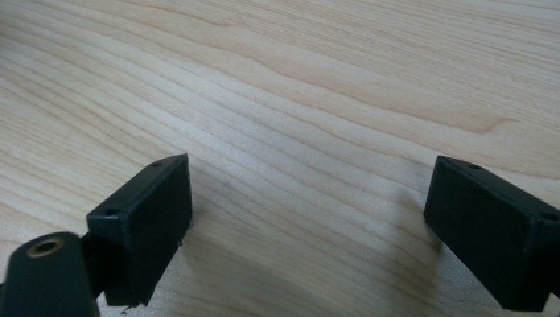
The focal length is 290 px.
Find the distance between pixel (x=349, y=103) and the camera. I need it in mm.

roughly 123 mm

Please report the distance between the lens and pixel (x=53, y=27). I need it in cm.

roughly 15 cm

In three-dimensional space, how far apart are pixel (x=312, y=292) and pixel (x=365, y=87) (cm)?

roughly 9 cm

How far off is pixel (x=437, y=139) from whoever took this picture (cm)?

roughly 11 cm

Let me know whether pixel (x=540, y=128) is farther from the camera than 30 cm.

no

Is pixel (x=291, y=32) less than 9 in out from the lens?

yes

